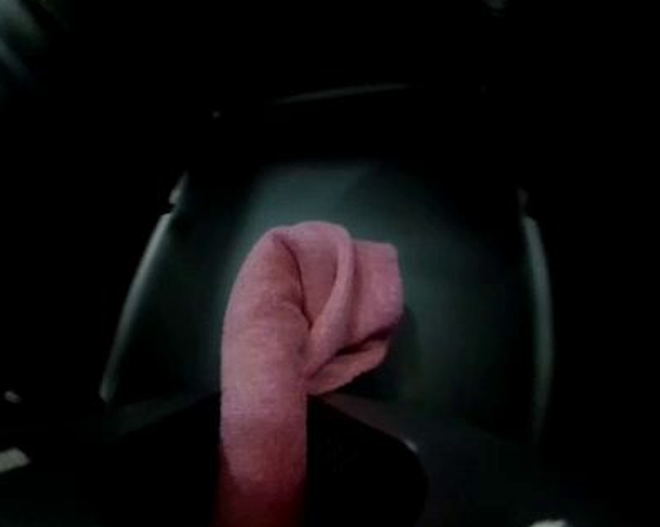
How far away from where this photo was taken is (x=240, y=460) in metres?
0.064

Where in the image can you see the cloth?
[289, 366]

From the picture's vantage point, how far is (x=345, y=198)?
0.547 ft

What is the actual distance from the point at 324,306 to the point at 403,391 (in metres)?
0.068

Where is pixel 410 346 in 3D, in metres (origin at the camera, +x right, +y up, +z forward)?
(0.042, -0.042, 0.129)

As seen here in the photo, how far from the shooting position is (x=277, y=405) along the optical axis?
7.0cm

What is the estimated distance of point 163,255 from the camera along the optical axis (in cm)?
17.2

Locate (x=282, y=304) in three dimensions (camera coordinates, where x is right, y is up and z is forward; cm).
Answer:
(-1.5, -1.4, 8.3)

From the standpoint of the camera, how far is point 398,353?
5.09 inches

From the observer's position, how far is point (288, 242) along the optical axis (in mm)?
93

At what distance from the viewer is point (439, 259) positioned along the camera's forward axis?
0.143 m

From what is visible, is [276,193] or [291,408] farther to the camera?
[276,193]

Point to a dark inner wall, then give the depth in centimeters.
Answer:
(466, 266), 13.9 centimeters

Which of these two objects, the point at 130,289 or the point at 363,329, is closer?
the point at 363,329

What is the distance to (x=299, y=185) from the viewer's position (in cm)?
17.6

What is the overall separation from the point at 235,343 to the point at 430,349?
9.8 centimetres

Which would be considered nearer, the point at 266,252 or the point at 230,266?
the point at 266,252

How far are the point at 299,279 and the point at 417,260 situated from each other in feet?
0.260
